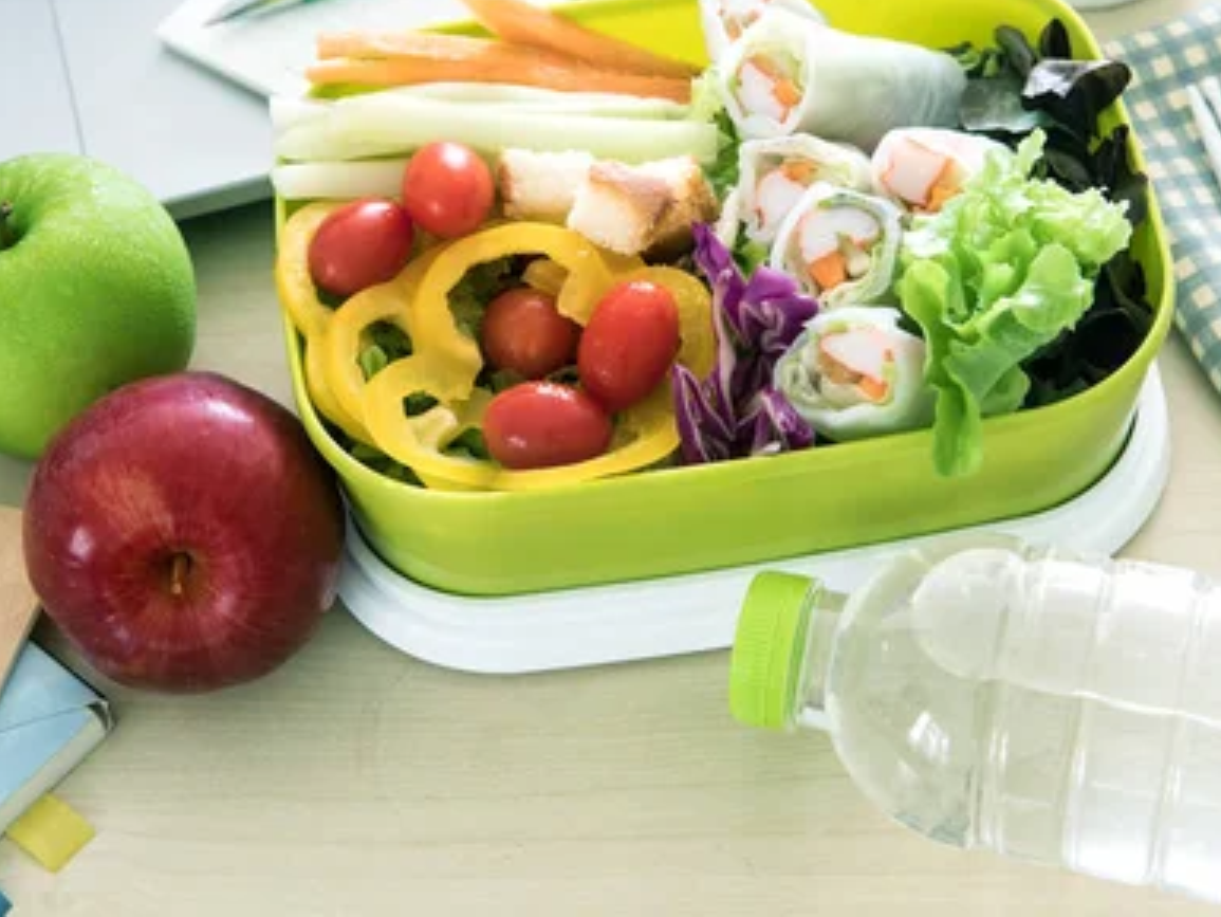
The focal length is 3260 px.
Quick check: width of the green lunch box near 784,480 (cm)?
Roughly 19.5 cm
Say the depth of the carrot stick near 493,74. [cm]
Roughly 85.1 cm
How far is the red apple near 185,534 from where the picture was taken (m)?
Roughly 0.773 m
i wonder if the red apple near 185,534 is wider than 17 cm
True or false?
False
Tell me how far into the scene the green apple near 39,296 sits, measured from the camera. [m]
Roughly 0.800 m
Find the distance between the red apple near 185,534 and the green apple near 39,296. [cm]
Roughly 7.4 cm
